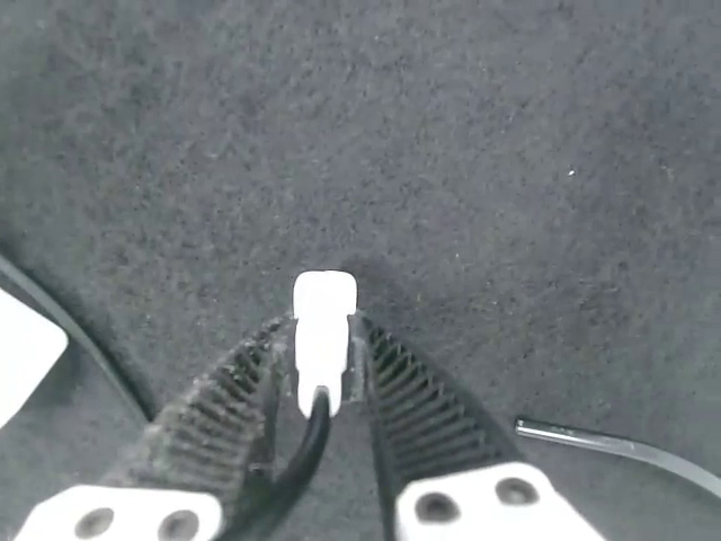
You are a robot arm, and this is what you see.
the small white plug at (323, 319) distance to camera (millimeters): 123
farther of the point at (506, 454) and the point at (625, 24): point at (625, 24)
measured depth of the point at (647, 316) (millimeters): 150
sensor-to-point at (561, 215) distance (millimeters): 139
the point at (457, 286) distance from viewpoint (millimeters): 140
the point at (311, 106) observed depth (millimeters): 124
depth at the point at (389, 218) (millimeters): 133
